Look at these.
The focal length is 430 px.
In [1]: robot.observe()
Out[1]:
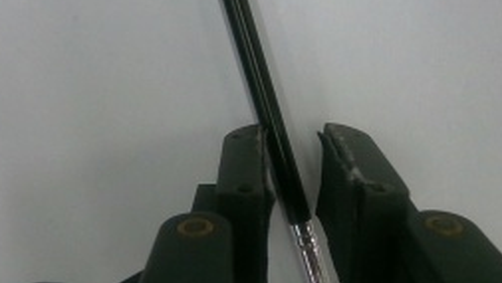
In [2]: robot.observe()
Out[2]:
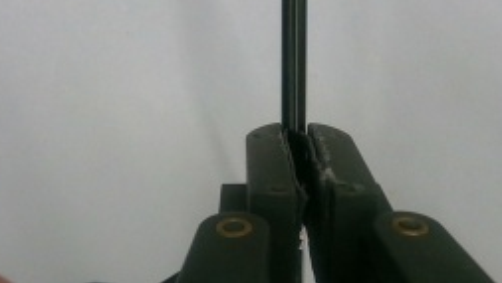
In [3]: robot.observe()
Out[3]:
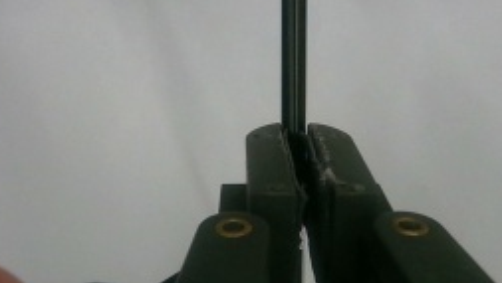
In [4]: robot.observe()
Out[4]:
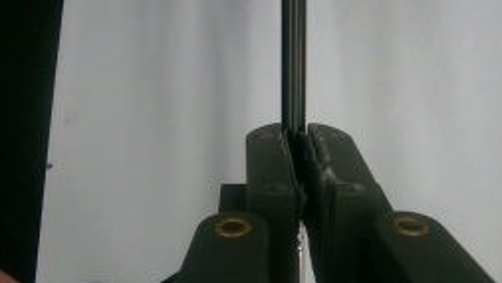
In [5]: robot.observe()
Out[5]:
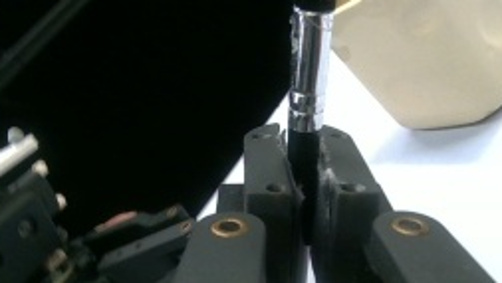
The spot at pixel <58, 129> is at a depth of 1009 mm.
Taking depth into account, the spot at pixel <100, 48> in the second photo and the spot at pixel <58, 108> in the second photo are 29 mm apart.
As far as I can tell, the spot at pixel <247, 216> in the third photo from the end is 80 mm from the camera.
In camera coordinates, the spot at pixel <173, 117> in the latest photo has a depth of 1077 mm.
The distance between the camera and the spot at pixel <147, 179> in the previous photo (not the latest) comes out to 167 mm.
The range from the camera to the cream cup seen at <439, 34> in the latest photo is 228 mm.
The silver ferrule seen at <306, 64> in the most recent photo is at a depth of 91 mm.
